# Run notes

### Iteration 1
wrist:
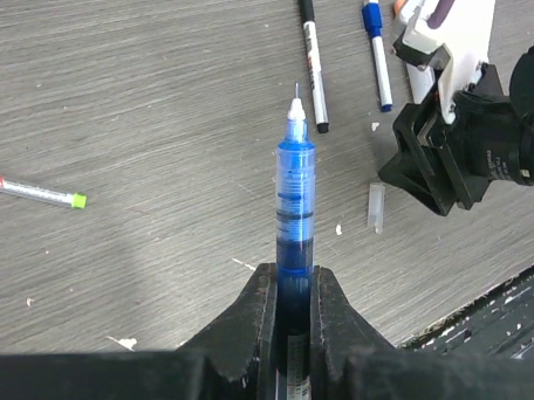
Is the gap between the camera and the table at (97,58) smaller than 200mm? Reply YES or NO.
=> NO
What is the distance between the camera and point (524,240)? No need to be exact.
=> approximately 466mm

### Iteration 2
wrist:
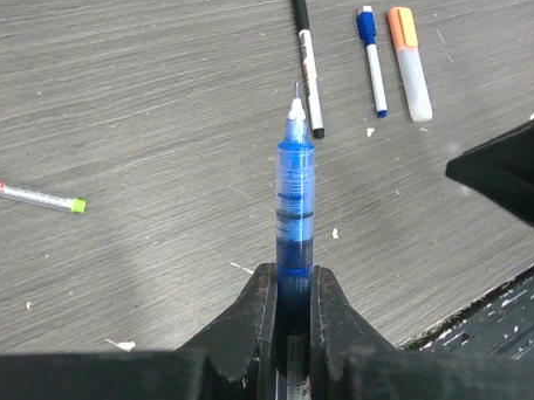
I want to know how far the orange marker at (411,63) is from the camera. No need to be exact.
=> approximately 448mm
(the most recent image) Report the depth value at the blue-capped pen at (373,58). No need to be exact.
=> approximately 441mm
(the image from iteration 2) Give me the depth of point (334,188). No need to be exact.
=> approximately 407mm
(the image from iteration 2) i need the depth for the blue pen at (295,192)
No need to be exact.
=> approximately 115mm
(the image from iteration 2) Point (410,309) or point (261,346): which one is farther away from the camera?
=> point (410,309)
